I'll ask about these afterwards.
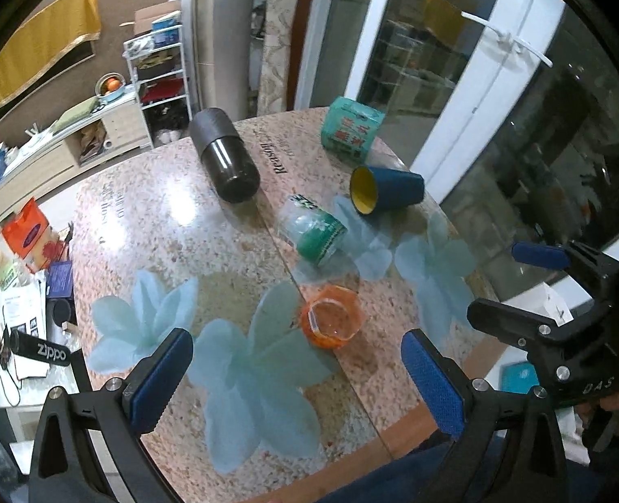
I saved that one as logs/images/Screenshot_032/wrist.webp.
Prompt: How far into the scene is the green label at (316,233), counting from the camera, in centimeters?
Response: 28.7

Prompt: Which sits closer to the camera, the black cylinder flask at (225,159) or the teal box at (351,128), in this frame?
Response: black cylinder flask

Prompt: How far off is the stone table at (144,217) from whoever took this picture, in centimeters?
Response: 32.4

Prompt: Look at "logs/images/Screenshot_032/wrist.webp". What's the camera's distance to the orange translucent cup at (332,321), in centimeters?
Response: 30.3

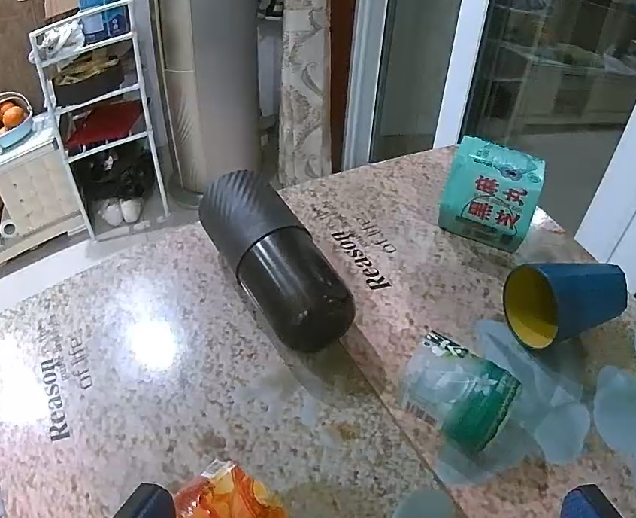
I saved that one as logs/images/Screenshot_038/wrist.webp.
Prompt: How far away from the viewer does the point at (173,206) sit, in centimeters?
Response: 171.4

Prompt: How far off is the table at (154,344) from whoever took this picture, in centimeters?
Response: 38.4

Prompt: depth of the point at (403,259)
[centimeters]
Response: 45.9

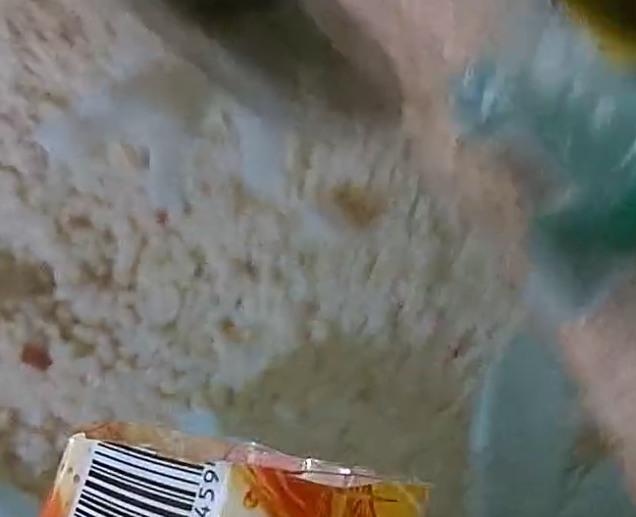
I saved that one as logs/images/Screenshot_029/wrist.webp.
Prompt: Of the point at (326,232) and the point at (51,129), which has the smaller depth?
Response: point at (51,129)

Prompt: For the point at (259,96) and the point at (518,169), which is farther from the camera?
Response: point at (518,169)

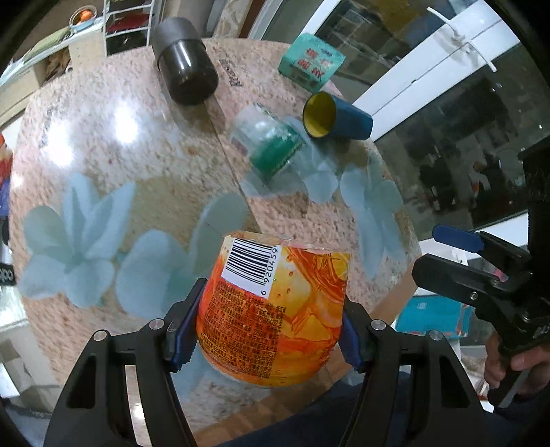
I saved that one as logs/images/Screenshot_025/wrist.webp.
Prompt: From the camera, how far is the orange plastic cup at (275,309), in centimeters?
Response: 6.1

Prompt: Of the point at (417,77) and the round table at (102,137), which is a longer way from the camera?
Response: point at (417,77)

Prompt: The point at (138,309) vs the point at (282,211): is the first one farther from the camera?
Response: no

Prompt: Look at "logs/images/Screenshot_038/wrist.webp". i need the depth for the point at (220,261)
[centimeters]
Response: 45.5

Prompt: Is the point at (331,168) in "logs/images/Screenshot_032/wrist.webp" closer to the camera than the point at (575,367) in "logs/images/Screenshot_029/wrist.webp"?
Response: no

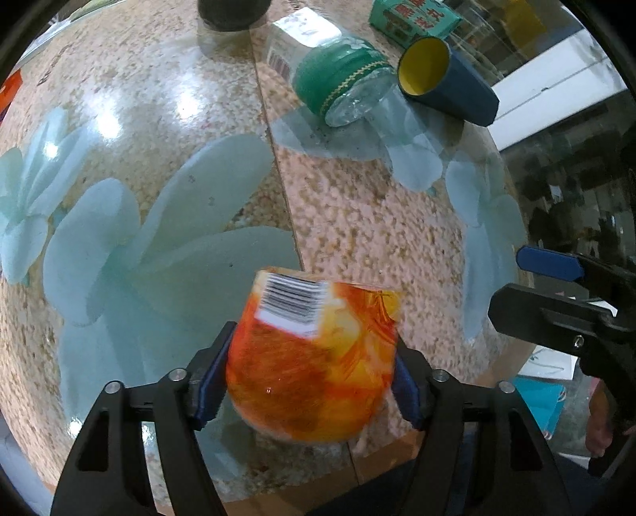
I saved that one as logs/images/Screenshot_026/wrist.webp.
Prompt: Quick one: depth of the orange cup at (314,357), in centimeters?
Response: 6.3

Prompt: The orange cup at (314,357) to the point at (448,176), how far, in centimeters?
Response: 20.9

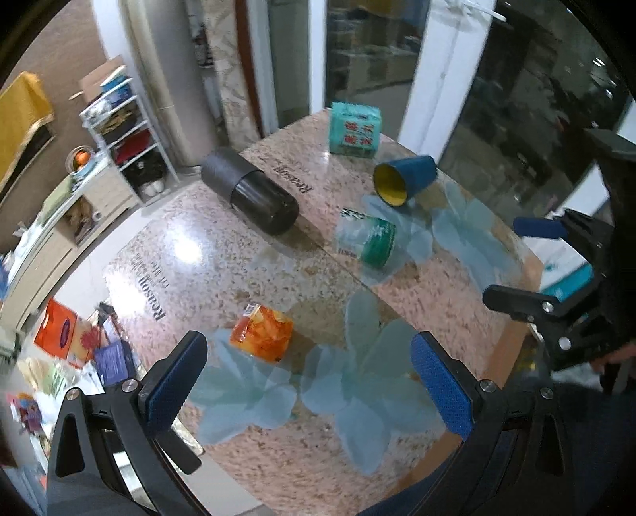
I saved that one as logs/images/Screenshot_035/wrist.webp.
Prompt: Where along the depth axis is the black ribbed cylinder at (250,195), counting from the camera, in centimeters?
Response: 32.4

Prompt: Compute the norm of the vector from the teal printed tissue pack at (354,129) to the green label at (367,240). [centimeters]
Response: 22.0

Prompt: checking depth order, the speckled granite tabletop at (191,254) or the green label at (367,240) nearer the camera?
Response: green label

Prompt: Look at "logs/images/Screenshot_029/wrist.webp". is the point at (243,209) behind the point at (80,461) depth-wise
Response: yes

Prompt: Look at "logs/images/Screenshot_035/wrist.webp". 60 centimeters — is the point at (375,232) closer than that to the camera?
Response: yes

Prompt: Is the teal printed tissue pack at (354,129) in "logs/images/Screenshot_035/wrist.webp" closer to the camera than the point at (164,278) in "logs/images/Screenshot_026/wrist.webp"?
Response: no

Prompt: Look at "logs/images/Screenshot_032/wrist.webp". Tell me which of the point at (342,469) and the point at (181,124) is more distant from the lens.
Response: point at (181,124)

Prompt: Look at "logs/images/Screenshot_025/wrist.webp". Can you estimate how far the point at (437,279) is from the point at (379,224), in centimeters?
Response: 27.1

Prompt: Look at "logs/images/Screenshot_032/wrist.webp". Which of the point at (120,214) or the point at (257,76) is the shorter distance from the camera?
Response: point at (120,214)

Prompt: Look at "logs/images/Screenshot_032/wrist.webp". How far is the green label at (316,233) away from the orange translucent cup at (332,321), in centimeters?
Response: 11.1

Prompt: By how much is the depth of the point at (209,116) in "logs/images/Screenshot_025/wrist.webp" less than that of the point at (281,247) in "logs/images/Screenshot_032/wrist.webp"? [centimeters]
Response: 9.1

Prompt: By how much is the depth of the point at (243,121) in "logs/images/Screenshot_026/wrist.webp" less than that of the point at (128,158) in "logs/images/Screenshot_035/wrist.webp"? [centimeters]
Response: 91.4

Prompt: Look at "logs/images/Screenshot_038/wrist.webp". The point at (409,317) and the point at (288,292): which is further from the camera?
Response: point at (409,317)

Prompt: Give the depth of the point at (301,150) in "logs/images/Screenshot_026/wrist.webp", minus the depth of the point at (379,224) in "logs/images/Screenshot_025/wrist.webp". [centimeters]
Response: -18.2

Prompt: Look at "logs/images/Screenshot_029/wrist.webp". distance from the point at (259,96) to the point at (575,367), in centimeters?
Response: 13.2

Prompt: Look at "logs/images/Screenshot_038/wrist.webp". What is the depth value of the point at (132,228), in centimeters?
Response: 163.8

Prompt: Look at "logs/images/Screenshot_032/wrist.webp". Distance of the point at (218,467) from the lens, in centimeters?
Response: 19.3

